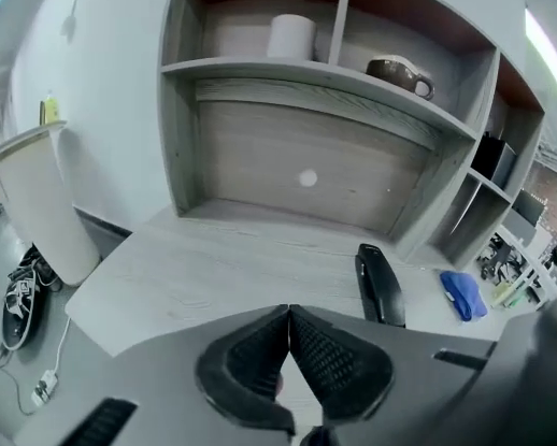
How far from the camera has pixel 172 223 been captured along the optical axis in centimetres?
36.7

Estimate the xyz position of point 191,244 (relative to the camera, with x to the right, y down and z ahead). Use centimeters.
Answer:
(-18.3, 4.5, 32.2)

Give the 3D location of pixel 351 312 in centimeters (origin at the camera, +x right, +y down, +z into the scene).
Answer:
(12.3, 15.4, 24.2)

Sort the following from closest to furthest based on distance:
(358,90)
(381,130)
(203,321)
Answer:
(203,321) < (358,90) < (381,130)

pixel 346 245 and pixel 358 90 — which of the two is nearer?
pixel 358 90

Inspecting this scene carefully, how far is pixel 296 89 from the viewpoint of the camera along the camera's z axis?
288mm

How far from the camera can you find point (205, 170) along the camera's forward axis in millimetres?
449

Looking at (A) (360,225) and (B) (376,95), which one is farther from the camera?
(A) (360,225)

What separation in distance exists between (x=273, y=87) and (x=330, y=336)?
418mm

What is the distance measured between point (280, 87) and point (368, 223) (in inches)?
17.05

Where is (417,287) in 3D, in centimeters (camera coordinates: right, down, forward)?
(32.4, 15.2, 29.1)

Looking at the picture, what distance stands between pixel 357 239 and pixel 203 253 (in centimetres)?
38.1

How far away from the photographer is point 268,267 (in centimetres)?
30.5

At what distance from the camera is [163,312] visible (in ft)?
0.653

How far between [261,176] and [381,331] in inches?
16.92

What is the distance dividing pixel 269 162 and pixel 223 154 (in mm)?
131

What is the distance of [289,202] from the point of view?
0.470 meters

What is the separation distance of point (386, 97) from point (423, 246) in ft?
1.547

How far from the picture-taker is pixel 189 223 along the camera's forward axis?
37.6cm

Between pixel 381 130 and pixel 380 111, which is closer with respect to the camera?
pixel 380 111

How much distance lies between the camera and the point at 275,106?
0.333 m

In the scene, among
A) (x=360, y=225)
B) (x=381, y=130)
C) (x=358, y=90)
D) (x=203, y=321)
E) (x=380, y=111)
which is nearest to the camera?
(x=203, y=321)

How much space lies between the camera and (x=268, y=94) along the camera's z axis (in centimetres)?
30.4
